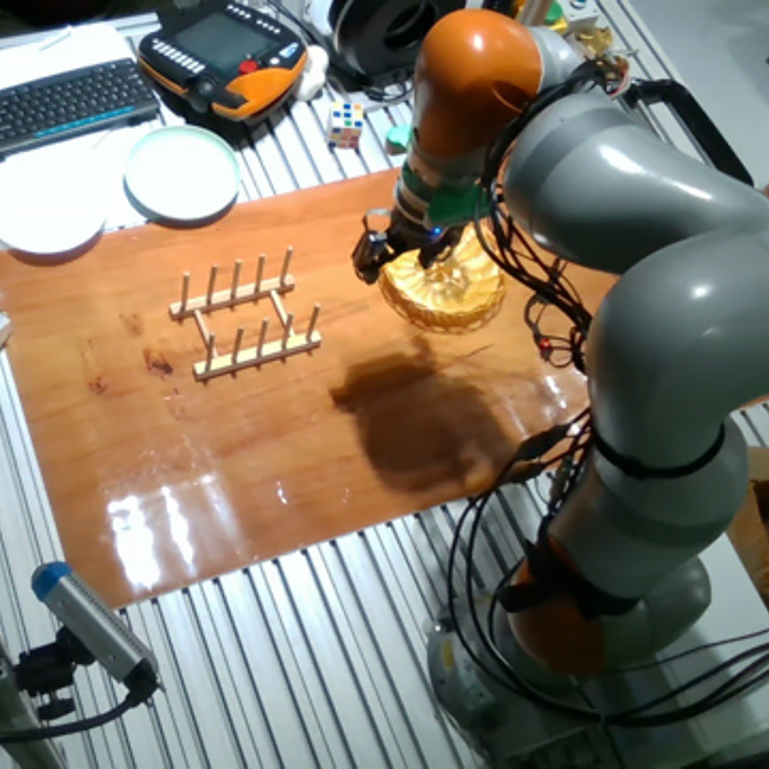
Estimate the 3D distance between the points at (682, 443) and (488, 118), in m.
0.397
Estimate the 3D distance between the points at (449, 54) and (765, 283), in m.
0.402
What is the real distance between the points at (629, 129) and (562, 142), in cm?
5.5
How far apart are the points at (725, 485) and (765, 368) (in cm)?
14.5
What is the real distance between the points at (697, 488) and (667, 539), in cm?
7.1
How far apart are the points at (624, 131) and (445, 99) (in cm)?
20.5
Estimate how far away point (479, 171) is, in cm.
107.8
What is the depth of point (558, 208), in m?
0.840
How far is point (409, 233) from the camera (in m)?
1.211
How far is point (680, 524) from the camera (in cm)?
83.5
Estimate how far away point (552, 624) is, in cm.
94.2
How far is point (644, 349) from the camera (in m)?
0.709
